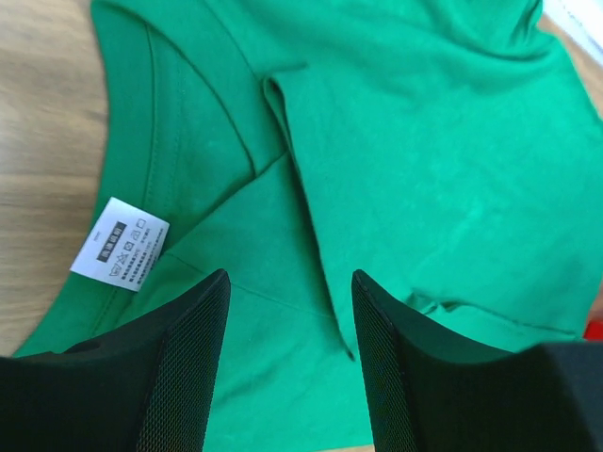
**What's the depth of the surface at column 463, row 42 in this frame, in centimeters? No need to be exact. Number only.**
23

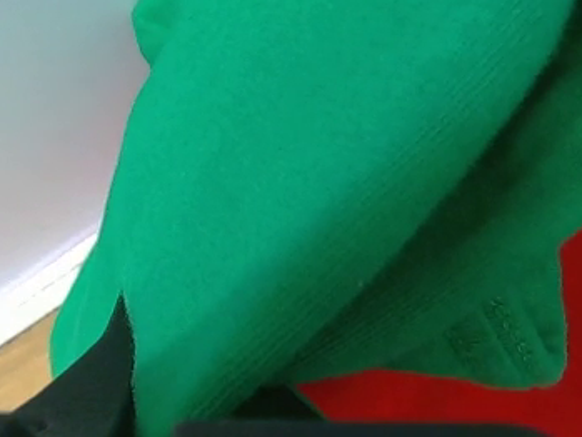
**What's the depth of the surface at column 149, row 362 in this frame, in centimeters? No need to be exact. Number only.**
10

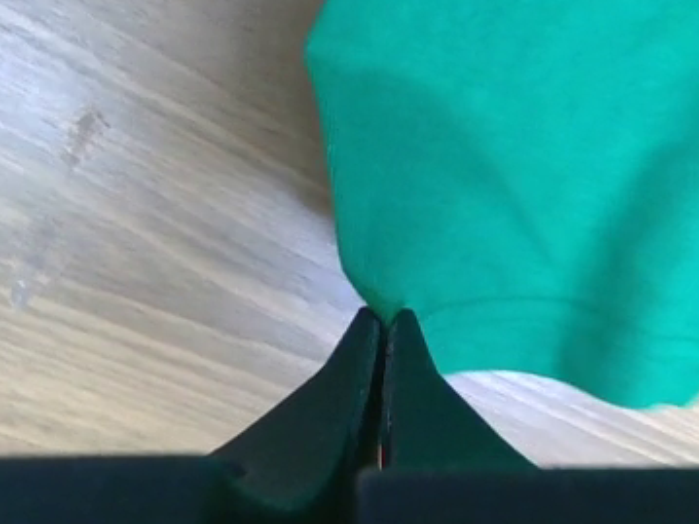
**What's the depth of the surface at column 583, row 332 in this frame, in centimeters? No need to be exact. Number only.**
22

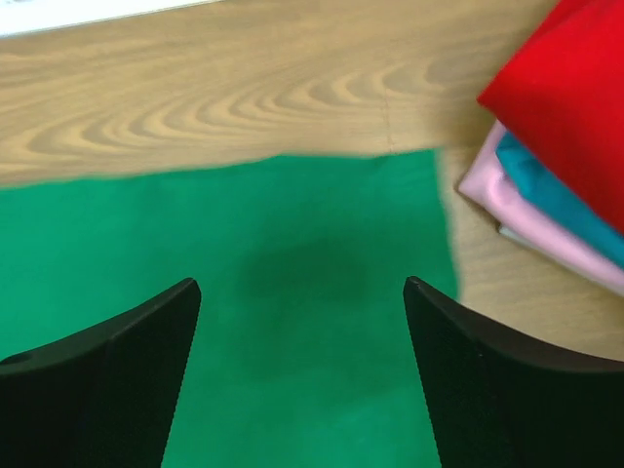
**What's the depth of the surface at column 604, row 238 in this frame, in centimeters? No need to be exact. Number only.**
17

